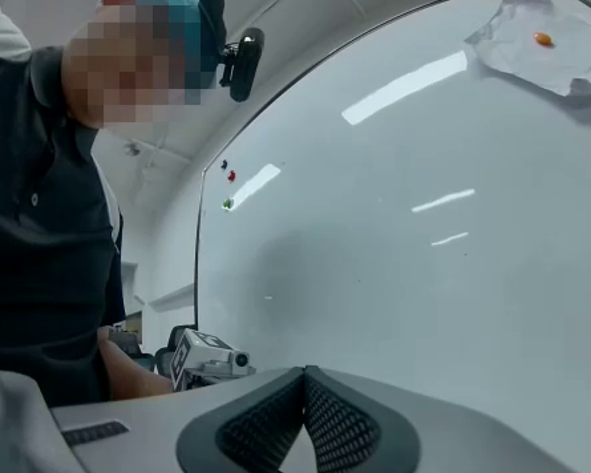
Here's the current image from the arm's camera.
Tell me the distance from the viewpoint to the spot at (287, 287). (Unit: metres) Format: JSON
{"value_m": 0.330}
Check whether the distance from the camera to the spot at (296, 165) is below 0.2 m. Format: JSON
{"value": false}
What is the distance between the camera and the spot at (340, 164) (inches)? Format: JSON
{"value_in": 12.3}
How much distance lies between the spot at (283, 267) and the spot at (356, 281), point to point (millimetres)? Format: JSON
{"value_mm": 139}
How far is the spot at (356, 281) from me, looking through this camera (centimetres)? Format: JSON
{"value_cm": 25.1}
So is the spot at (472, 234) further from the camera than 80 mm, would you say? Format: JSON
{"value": true}
